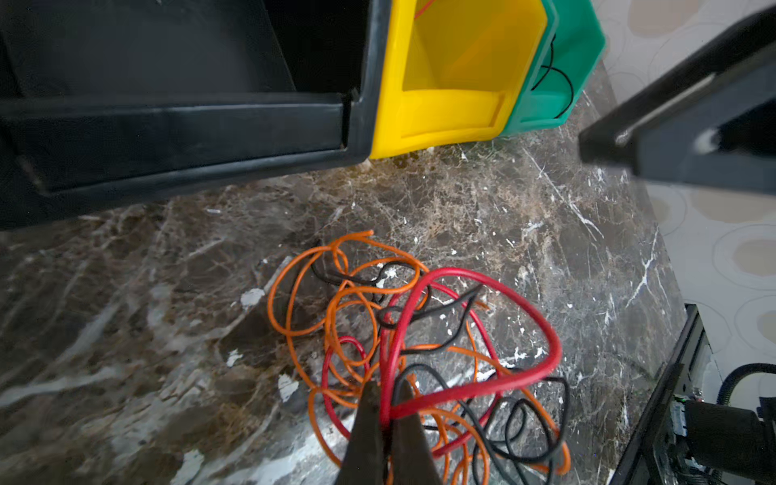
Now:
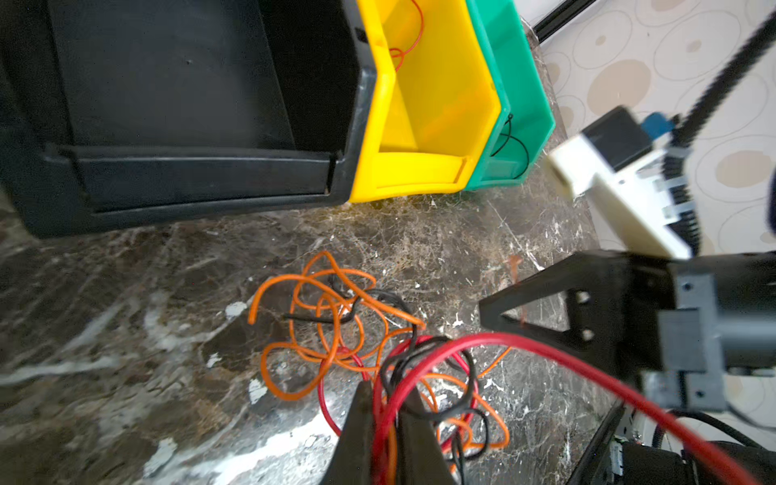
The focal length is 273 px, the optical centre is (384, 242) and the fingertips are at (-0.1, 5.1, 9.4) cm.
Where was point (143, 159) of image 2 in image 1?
[97, 114]
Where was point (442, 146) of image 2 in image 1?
[473, 82]
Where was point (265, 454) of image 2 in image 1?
[305, 455]
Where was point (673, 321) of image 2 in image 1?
out of view
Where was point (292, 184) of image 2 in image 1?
[300, 139]
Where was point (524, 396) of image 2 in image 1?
[577, 362]
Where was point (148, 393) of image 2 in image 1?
[163, 402]
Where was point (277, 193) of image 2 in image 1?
[283, 152]
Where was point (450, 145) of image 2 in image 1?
[483, 80]
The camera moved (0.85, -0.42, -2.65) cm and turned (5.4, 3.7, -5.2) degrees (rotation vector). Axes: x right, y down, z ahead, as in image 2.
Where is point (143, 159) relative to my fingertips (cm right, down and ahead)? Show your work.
Same point in image 1: (97, 114)
Lens distortion: small
Without the rotation = (97, 114) rotated by (-5.4, -3.7, 5.2) degrees = (84, 110)
Shift in x = 84 - 143 = -59 px
Pixels from centre = 84 - 384 = -300 px
Depth = (focal length × move right - pixels from centre × move ahead) / shift = (273 × 0.85 - (-300) × (-2.65)) / (-59) = (232.05 - 795) / (-59) = -562.95 / (-59) = 9.5 cm
Right of the camera ≈ -8.5 cm
Down from the camera ≈ -2.7 cm
From the fingertips = (right, down, depth) - fingertips = (-8.5, -2.7, 9.5) - (-0.1, 5.1, 9.4) = (-8.4, -7.8, 0.1) cm
Between the fingers? no
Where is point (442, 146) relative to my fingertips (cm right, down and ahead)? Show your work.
Same point in image 1: (473, 82)
Lens distortion: small, but non-square pixels can throw off triangulation
Depth ≈ 23.6 cm
Right of the camera ≈ 5.0 cm
Down from the camera ≈ -7.8 cm
From the fingertips = (right, down, depth) - fingertips = (5.0, -7.8, 23.6) - (-0.1, 5.1, 9.4) = (5.1, -12.9, 14.2) cm
Between the fingers? no
